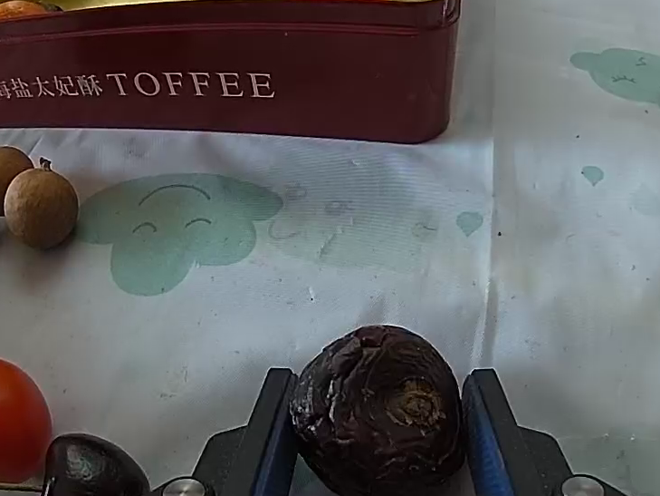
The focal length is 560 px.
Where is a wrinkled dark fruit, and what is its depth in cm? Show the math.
Position in the image: (375, 404)
Endpoints: (324, 350), (439, 488)
Apparent span = sqrt((439 - 324)^2 + (488 - 350)^2) = 180 px
Actual span ≈ 3.6 cm
Distance = focal length * actual span / apparent span = 560 * 3.6 / 180 = 11.2 cm
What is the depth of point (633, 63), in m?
0.213
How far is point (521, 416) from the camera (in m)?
0.124
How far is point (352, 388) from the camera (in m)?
0.103
